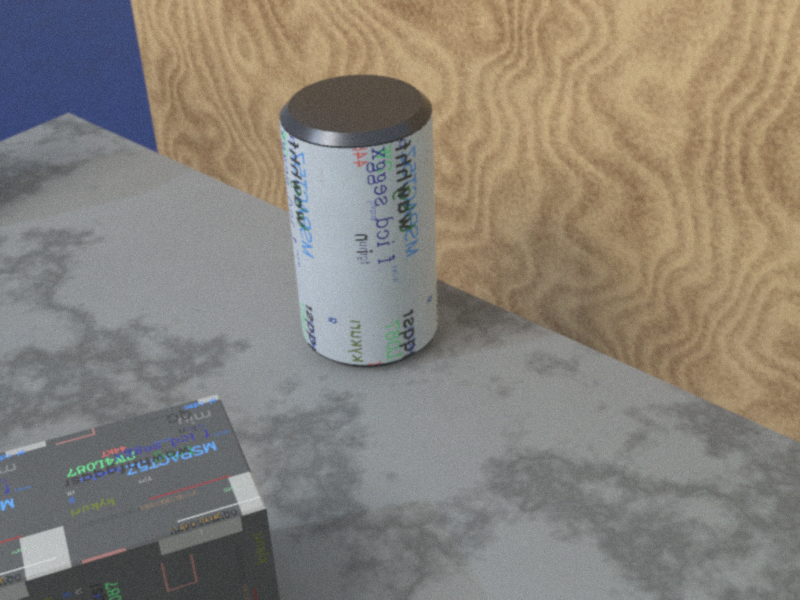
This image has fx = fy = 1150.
From the lens, the can at (362, 217) is about 49.0 centimetres away.
From the lens, the spot at pixel (462, 539) is about 45.0 centimetres away.
The camera depth at the spot at pixel (508, 25) is 58.7 centimetres.
Comparing how far the spot at pixel (325, 84) and the spot at pixel (742, 386) are from the camera, the nearer is the spot at pixel (325, 84).
Seen from the camera, the spot at pixel (427, 111) lies at a depth of 49.1 centimetres.
The spot at pixel (782, 551) appears at a camera distance of 43.9 centimetres.
Seen from the camera, the spot at pixel (293, 119) lies at a depth of 48.5 centimetres.
